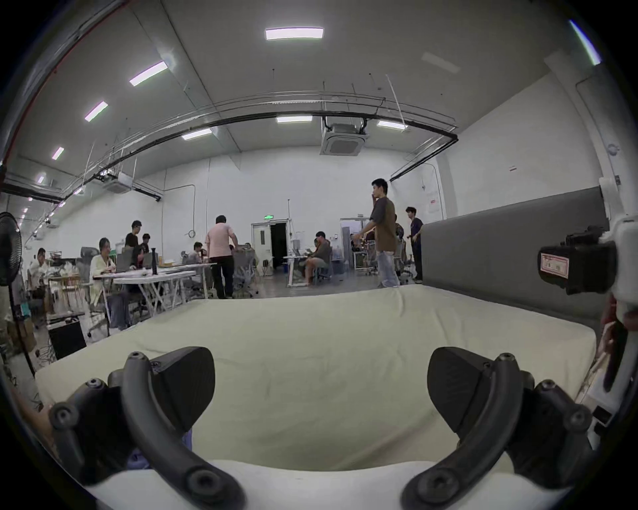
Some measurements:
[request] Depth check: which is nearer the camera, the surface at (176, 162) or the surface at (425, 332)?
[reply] the surface at (425, 332)
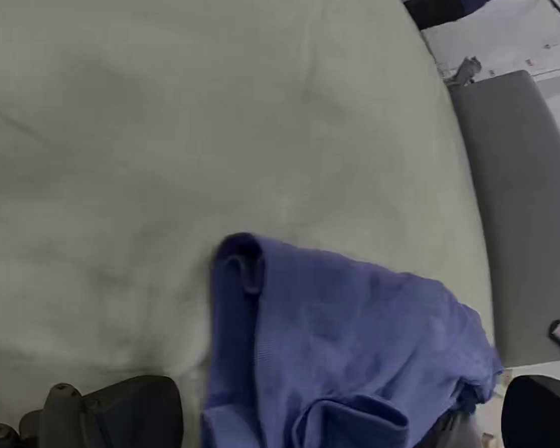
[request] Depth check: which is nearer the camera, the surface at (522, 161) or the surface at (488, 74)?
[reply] the surface at (522, 161)
